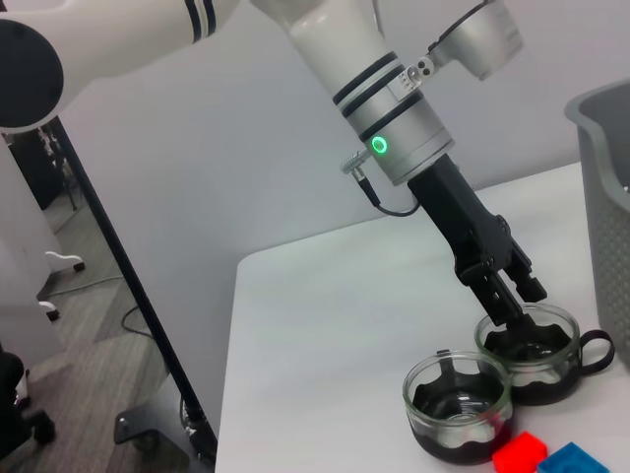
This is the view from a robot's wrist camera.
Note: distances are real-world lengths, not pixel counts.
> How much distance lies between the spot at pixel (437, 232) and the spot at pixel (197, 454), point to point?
0.942 m
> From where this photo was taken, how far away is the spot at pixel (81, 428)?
1.745 m
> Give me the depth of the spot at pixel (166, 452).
1.554 m
